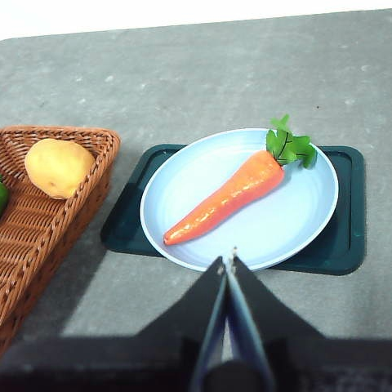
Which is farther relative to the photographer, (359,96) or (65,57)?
(65,57)

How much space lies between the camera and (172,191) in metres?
0.407

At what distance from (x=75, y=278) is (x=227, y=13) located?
1.865 feet

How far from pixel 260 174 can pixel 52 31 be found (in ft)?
2.368

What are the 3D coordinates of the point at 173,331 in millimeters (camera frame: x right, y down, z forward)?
(-5, 29, 80)

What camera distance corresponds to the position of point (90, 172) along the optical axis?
386mm

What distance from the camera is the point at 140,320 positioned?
33.1cm

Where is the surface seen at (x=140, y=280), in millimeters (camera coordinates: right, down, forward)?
(-52, 81, 360)

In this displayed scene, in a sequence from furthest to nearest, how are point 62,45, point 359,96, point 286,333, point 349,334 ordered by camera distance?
point 62,45
point 359,96
point 349,334
point 286,333

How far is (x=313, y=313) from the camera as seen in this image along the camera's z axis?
296 millimetres

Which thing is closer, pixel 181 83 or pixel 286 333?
pixel 286 333

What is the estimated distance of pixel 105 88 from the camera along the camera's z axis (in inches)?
25.18

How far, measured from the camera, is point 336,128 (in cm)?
43.6

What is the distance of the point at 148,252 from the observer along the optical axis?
0.372m

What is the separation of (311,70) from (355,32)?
125 millimetres

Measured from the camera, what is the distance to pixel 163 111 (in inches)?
21.63

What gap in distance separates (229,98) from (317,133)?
15.2cm
